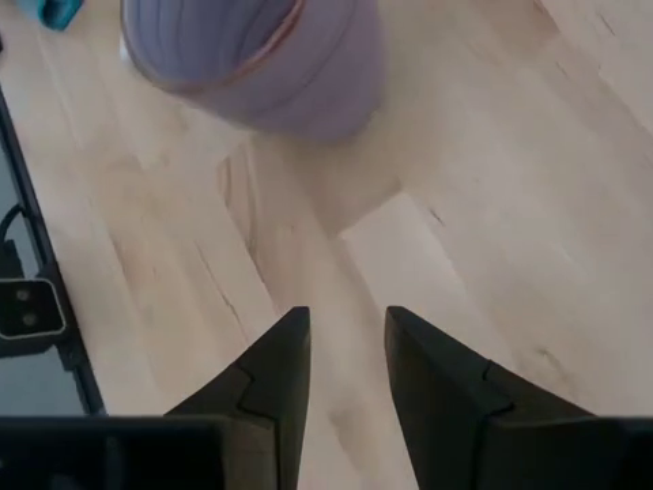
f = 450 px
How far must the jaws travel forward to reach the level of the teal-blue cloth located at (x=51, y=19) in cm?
28.7
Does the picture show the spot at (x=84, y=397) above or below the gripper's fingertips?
below
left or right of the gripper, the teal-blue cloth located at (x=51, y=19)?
left
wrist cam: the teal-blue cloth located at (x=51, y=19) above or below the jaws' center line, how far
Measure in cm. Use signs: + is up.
10.2
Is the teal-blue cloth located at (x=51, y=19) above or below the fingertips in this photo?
above
